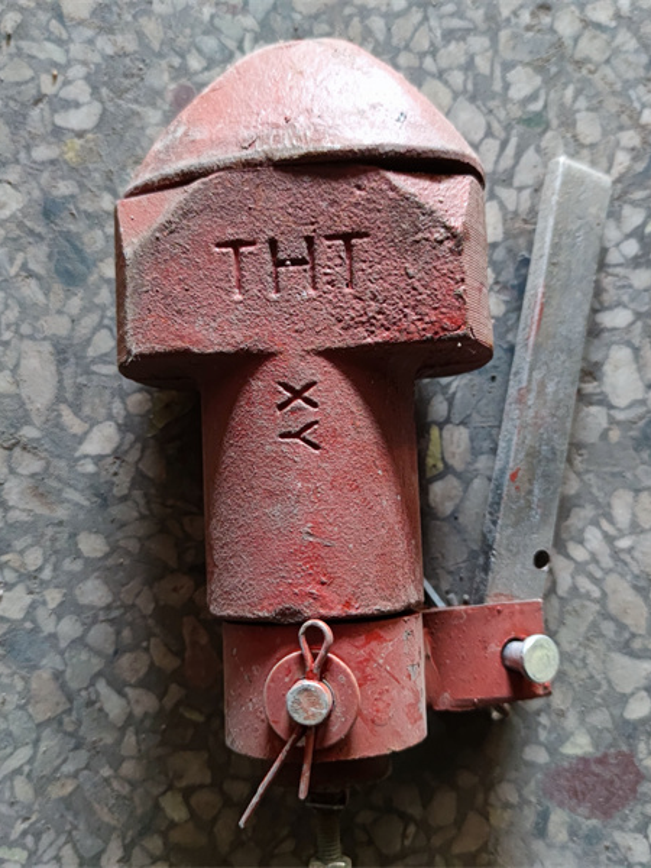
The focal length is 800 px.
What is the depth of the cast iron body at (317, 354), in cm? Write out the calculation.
Endpoints: (274, 42), (374, 775)
True size ~ 23.0 cm
Size in the image = sqrt((374 - 274)**2 + (775 - 42)**2) = 740 px
Distance = focal length * true size / size in the image = 800 * 23.0 / 740 = 24.9 cm
